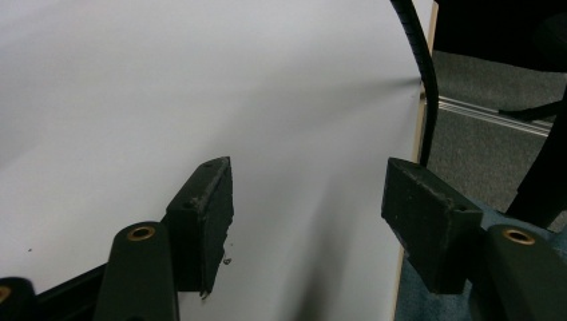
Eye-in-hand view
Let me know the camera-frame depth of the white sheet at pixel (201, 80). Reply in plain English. About 24.2 cm.
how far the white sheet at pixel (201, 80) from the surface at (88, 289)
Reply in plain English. I'd say 20.3 cm.
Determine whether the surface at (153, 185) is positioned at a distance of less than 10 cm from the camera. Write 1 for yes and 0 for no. 0
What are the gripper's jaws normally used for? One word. Grasping
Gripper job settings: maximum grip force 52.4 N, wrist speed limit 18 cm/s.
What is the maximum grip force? The maximum grip force is 52.4 N.
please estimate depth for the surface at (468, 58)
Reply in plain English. It's about 159.9 cm away.
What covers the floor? Grey carpet
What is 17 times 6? 17 times 6 is 102.
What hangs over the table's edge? A black cable or strap
